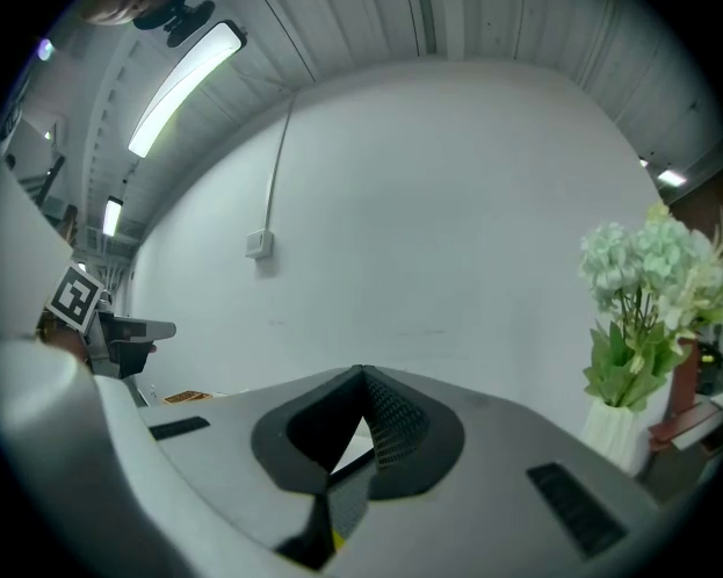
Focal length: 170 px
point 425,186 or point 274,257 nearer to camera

point 425,186

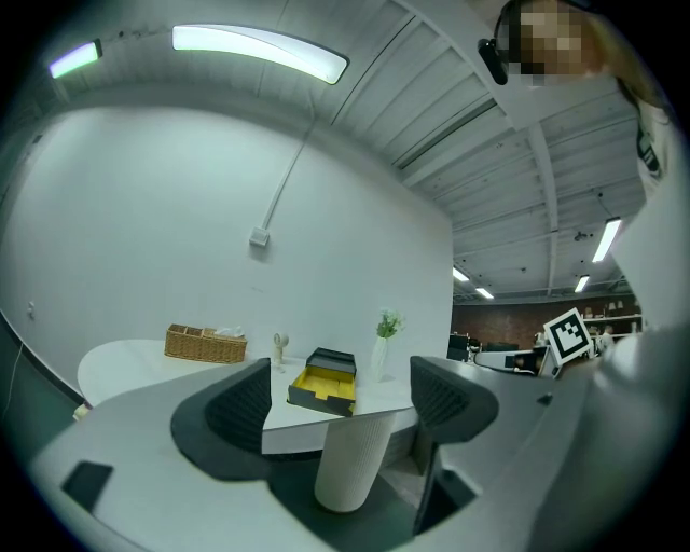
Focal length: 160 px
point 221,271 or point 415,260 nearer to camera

point 221,271

